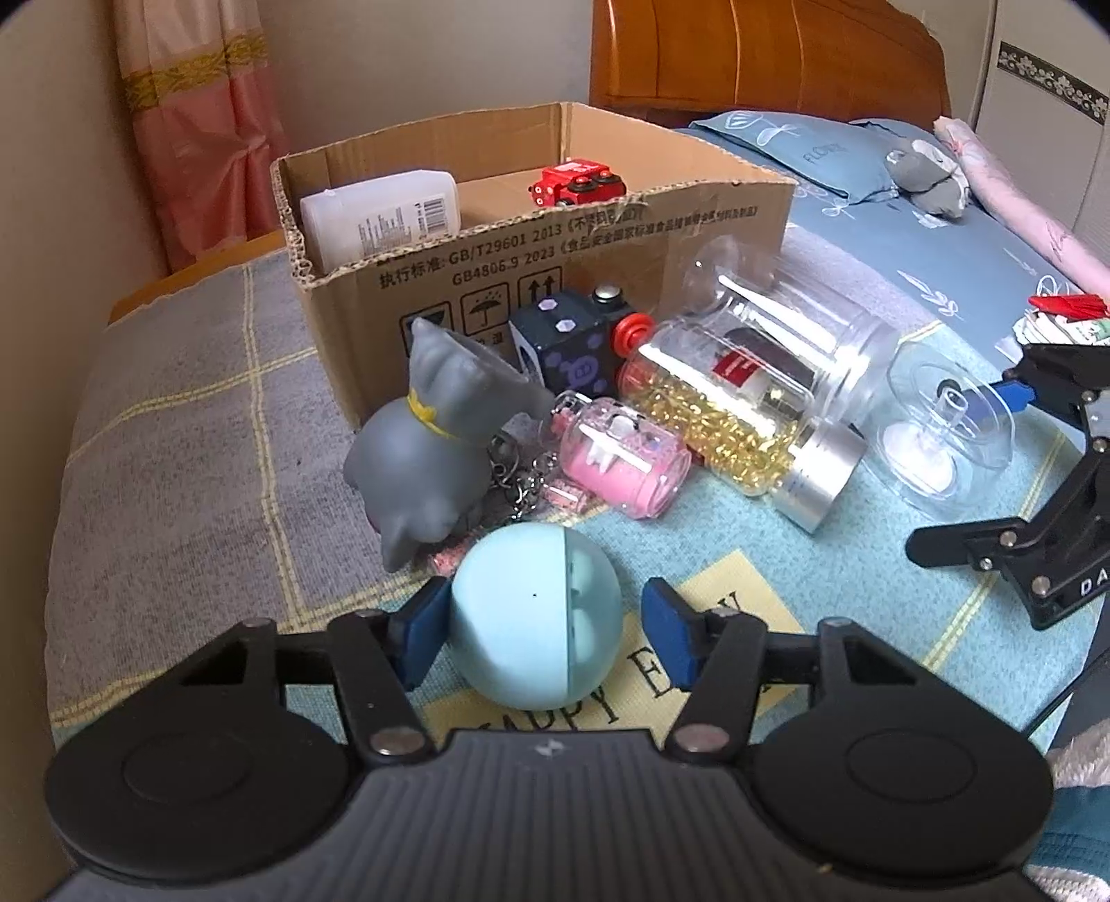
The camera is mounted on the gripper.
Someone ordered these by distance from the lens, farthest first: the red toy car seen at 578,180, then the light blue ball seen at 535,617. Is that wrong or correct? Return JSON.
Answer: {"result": "correct"}
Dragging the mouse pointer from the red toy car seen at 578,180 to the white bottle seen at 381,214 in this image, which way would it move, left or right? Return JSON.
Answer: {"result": "left"}
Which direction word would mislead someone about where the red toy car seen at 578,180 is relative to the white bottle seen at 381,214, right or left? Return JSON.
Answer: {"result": "left"}
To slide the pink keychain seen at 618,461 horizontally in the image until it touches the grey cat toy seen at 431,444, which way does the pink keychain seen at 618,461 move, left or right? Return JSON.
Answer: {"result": "left"}
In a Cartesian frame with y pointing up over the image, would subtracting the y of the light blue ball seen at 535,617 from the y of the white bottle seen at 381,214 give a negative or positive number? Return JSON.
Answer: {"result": "positive"}
